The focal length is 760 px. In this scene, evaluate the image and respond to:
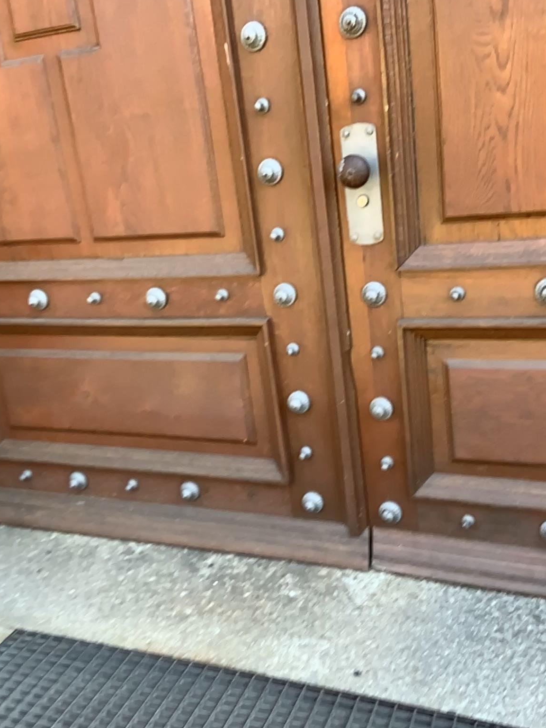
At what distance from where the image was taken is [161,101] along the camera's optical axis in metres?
1.87

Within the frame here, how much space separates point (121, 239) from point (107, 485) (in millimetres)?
783

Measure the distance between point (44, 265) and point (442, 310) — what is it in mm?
1149

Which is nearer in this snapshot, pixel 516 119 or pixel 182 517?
pixel 516 119

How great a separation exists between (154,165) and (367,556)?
45.7 inches

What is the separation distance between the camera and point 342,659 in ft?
5.67

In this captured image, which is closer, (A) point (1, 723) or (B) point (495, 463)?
(A) point (1, 723)

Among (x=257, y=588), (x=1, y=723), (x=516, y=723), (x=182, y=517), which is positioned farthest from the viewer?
(x=182, y=517)

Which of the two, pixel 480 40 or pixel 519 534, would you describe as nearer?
pixel 480 40

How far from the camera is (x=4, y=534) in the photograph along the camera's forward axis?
243 centimetres

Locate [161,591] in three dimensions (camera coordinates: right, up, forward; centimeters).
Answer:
(-30, -60, 205)

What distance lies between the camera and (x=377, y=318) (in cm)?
182

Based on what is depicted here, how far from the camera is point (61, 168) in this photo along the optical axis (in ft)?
6.73

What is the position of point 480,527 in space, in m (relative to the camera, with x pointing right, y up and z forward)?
(0.52, -0.41, 1.91)

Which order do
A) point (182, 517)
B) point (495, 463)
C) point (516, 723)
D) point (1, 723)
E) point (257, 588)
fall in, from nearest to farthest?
point (516, 723) → point (1, 723) → point (495, 463) → point (257, 588) → point (182, 517)

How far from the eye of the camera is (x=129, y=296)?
2.10 m

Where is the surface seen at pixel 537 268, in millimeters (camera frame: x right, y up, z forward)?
(578, 209, 1647)

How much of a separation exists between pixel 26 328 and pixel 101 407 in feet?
1.08

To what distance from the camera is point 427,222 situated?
5.64 feet

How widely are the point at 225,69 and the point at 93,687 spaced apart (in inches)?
57.1

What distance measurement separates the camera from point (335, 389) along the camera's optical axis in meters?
1.92

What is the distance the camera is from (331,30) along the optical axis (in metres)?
1.64

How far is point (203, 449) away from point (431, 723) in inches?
37.2
